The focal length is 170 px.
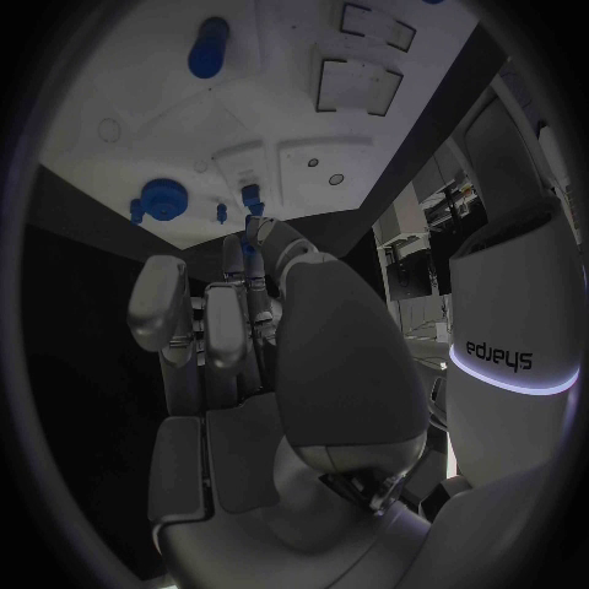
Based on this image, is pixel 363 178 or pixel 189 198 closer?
pixel 189 198

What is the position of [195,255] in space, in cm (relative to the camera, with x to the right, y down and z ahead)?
(-22.2, -7.1, 34.4)

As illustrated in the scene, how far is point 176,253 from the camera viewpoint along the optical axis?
302mm

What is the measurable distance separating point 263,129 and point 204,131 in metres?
0.054

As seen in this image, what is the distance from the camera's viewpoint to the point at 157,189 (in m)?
0.132

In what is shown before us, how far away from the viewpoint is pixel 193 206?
7.66 inches

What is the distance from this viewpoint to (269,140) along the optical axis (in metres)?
0.137

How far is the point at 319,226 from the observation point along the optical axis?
1.182 ft

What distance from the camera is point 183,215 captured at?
8.01 inches

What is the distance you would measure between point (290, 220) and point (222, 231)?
12.8cm

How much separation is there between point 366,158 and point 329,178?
0.180 feet

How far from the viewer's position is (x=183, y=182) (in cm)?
15.0

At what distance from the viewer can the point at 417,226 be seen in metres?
1.193

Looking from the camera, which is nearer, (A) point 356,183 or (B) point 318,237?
(A) point 356,183

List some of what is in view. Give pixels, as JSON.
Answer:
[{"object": "white housing", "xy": [509, 356]}]

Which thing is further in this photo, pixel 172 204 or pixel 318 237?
pixel 318 237

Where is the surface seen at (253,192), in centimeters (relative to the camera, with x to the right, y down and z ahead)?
(-4.6, -10.1, 18.6)

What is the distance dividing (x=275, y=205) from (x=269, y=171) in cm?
7.0
